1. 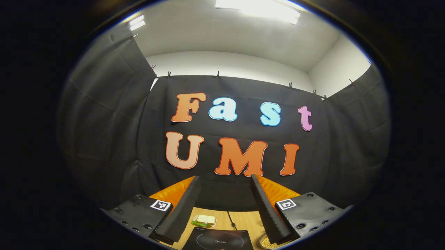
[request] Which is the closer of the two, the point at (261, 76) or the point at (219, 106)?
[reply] point at (219, 106)
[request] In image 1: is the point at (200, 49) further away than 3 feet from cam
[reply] yep
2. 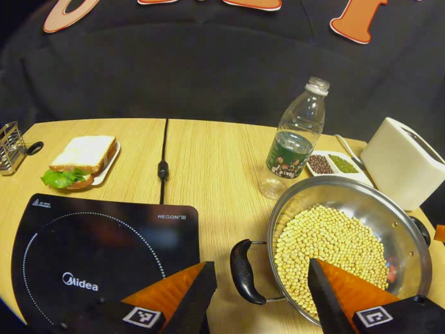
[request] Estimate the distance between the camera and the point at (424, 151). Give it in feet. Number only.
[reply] 0.8
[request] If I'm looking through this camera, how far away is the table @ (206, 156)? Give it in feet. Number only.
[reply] 1.4
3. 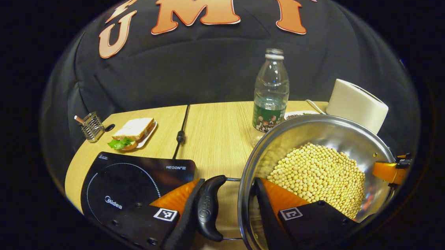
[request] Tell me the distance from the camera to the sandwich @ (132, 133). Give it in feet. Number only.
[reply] 0.9
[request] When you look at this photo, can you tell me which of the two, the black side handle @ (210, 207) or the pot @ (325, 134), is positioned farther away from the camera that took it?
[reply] pot
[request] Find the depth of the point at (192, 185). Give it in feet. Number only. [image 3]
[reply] 0.4
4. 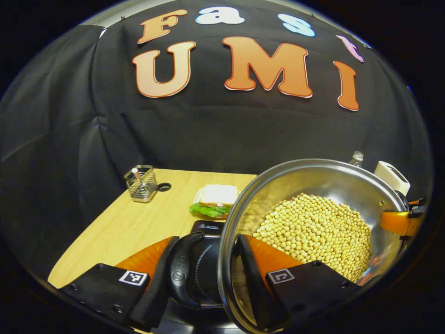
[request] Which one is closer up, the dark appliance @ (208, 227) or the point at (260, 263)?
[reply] point at (260, 263)
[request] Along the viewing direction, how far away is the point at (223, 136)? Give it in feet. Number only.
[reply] 1.8
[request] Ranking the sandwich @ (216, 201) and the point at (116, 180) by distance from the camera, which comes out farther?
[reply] point at (116, 180)
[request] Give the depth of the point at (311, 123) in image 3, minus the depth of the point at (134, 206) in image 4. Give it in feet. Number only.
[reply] -0.6
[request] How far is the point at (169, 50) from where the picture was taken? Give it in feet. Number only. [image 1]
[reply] 5.7
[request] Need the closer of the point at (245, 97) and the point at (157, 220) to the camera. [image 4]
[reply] point at (157, 220)
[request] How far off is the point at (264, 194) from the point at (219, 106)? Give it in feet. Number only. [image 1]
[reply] 2.6
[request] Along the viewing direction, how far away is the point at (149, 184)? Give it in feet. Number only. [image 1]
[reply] 2.0
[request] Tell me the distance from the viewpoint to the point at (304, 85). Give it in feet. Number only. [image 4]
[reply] 1.4
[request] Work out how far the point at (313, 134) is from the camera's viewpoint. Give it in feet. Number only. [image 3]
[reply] 0.6
